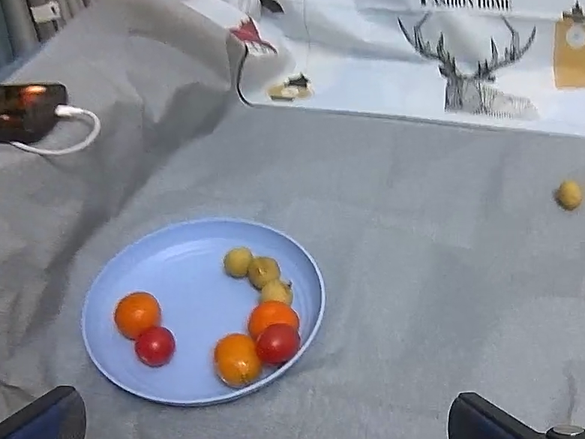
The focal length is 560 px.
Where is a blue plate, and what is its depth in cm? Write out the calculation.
Location: (175, 262)
Edge pixels: (82, 330), (324, 295)
Size in pixels = sqrt((324 - 82)**2 + (330 - 295)**2) = 245 px
Real size ~ 19.7 cm
Depth = focal length * real size / size in pixels = 560 * 19.7 / 245 = 45.0 cm
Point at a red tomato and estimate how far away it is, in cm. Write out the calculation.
Location: (280, 340)
Edge pixels: (261, 360), (293, 328)
Size in pixels = sqrt((293 - 261)**2 + (360 - 328)**2) = 45 px
Real size ~ 3.2 cm
Depth = focal length * real size / size in pixels = 560 * 3.2 / 45 = 39.8 cm
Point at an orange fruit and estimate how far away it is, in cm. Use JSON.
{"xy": [138, 313], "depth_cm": 43.3}
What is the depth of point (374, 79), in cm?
71.3
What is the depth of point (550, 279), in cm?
44.0
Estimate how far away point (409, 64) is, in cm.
71.4
